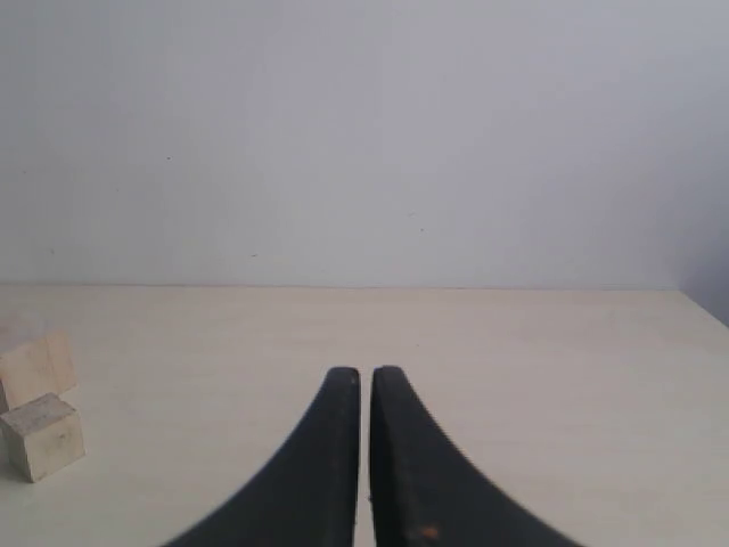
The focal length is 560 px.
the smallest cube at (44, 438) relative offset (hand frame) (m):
0.221 to the left; 0.192 down; 0.230 forward
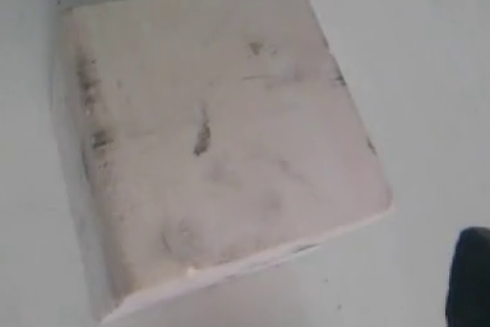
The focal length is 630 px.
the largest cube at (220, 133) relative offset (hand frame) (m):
0.007 to the right; 0.005 up; 0.050 forward
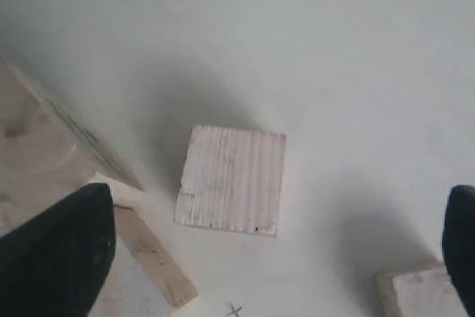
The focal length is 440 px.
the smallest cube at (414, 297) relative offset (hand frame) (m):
0.066 to the right; 0.093 down; 0.062 forward
